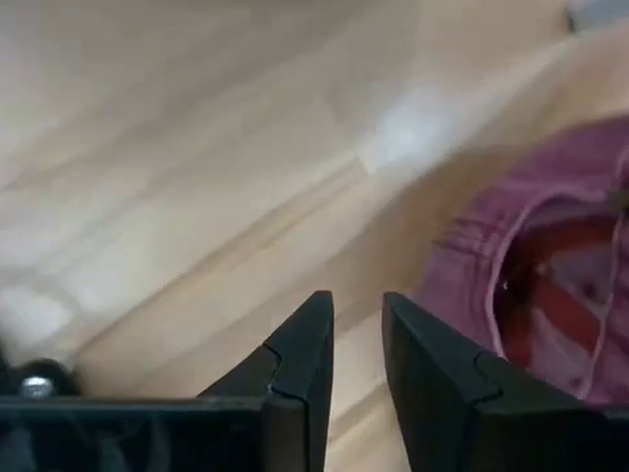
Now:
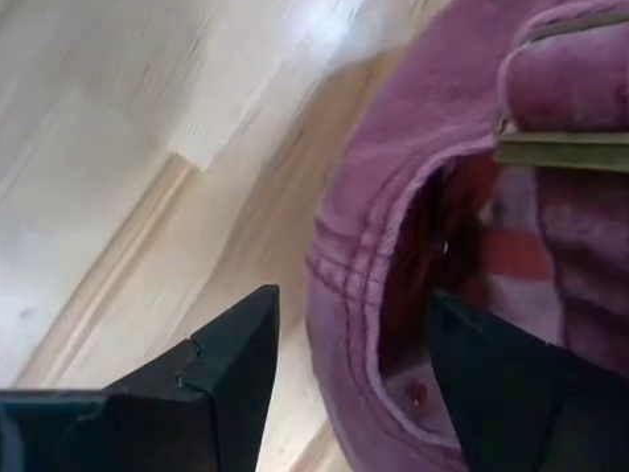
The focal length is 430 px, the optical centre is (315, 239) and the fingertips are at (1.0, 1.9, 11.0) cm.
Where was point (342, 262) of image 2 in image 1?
[480, 238]
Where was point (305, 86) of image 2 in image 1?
[440, 155]
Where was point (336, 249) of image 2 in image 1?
[476, 231]
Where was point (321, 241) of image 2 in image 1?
[461, 228]
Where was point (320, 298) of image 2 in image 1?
[454, 259]
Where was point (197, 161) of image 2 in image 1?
[368, 167]
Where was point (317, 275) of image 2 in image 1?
[453, 247]
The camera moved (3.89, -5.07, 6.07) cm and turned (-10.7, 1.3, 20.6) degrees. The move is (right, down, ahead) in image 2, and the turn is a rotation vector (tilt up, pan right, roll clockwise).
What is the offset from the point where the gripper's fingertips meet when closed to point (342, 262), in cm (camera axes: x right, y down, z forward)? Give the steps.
Same point in image 1: (480, 238)
Lens distortion: small
With the camera's turn undone = (480, 238) rotated by (10.7, -1.3, -20.6) degrees = (448, 101)
Shift in y = 101 - 262 = -161 px
Pixels from centre = 101 - 239 = -138 px
Depth = (focal length · move down - pixels from centre · move ahead) / shift = (430 · (-5.07) - (-138) · 6.07) / (-161) = (-2180.1 - (-837.66)) / (-161) = -1342.44 / (-161) = 8.3 cm
Right of the camera = (x - centre x) · depth / focal length = (342 - 315) · 8.3 / 430 = 0.5 cm
Down from the camera = (y - centre y) · depth / focal length = (262 - 239) · 8.3 / 430 = 0.4 cm
From the fingertips = (right, down, depth) - fingertips = (0.5, 0.4, 8.3) - (1.0, 1.9, 11.0) = (-0.5, -1.5, -2.7) cm
Between the fingers? no
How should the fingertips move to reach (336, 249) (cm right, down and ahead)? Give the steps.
Same point in image 1: (476, 231)
Lens distortion: small
With the camera's turn undone = (476, 231) rotated by (10.7, -1.3, -20.6) degrees = (442, 95)
Shift in y = 95 - 249 = -154 px
Pixels from centre = 95 - 239 = -144 px
Depth = (focal length · move down - pixels from centre · move ahead) / shift = (430 · (-5.07) - (-144) · 6.07) / (-154) = (-2180.1 - (-874.08)) / (-154) = -1306.02 / (-154) = 8.5 cm
Right of the camera = (x - centre x) · depth / focal length = (336 - 315) · 8.5 / 430 = 0.4 cm
Down from the camera = (y - centre y) · depth / focal length = (249 - 239) · 8.5 / 430 = 0.2 cm
From the fingertips = (right, down, depth) - fingertips = (0.4, 0.2, 8.5) - (1.0, 1.9, 11.0) = (-0.6, -1.7, -2.5) cm
Between the fingers? no
